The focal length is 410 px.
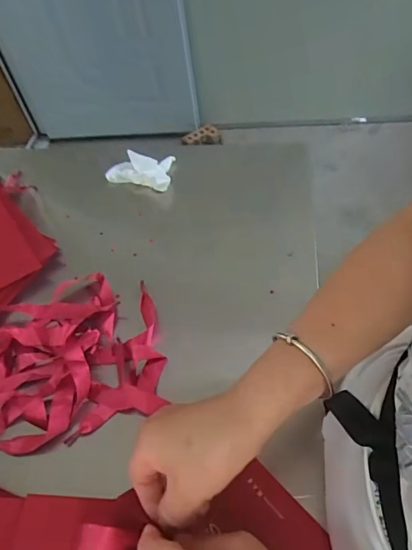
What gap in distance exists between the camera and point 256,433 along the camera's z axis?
278mm

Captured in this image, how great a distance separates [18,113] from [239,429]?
2.209m

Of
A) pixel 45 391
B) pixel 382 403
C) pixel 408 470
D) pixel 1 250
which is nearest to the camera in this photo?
pixel 408 470

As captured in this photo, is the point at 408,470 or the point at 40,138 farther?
the point at 40,138

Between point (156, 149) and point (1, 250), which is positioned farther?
point (156, 149)

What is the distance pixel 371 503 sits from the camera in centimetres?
28.8

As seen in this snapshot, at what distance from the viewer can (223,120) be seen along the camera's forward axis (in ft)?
7.296

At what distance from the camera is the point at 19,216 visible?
57.3cm

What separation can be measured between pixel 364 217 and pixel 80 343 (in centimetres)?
142.9

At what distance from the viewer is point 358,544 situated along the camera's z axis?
11.54 inches

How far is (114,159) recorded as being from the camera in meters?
2.212

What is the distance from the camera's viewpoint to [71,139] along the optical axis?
2177 mm

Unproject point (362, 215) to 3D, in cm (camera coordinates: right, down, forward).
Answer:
(62.2, -23.6, 164.3)

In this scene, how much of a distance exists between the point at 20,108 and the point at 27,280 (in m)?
1.822

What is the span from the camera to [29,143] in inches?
86.76

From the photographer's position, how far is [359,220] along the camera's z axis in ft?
5.296

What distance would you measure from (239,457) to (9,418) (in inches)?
11.32

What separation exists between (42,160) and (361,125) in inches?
68.89

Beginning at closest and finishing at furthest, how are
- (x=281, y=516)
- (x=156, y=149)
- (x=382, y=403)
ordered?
(x=382, y=403)
(x=281, y=516)
(x=156, y=149)

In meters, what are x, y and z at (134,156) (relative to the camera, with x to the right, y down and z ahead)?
(-0.118, -0.195, 0.680)

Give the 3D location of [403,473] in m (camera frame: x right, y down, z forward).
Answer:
(0.123, 0.123, 0.257)

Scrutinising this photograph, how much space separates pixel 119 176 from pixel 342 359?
483mm

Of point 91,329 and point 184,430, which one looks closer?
point 184,430
